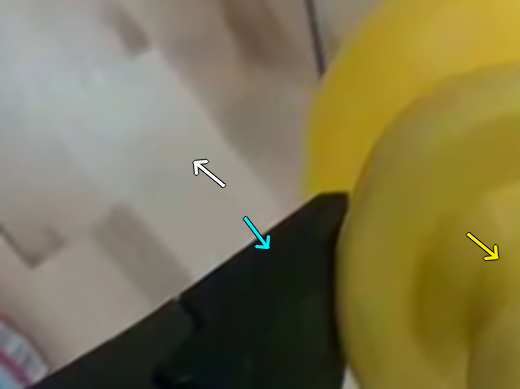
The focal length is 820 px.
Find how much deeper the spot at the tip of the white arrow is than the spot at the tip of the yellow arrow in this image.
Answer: The spot at the tip of the white arrow is 258 mm farther back.
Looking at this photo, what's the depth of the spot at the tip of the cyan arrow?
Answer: Its depth is about 90 mm.
